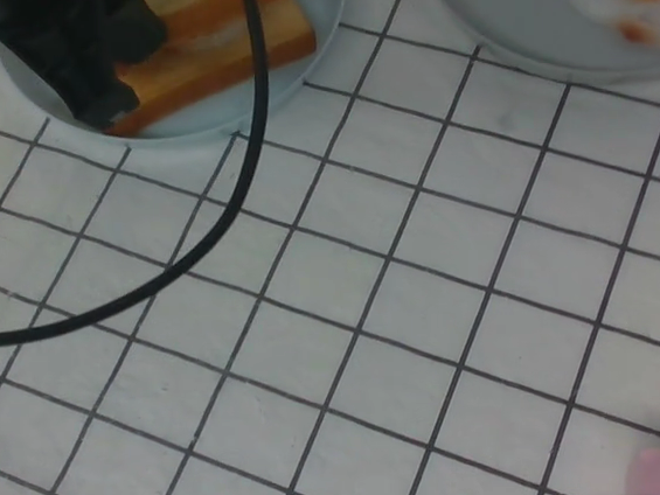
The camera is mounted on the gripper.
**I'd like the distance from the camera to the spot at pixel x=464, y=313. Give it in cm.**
~47.8 cm.

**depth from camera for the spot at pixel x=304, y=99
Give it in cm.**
~54.2 cm.

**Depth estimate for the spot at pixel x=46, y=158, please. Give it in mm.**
~538 mm.

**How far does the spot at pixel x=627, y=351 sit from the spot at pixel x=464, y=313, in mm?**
~71 mm.

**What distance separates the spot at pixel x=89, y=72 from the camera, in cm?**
~46.2 cm.

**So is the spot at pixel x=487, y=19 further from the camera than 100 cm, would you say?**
No.

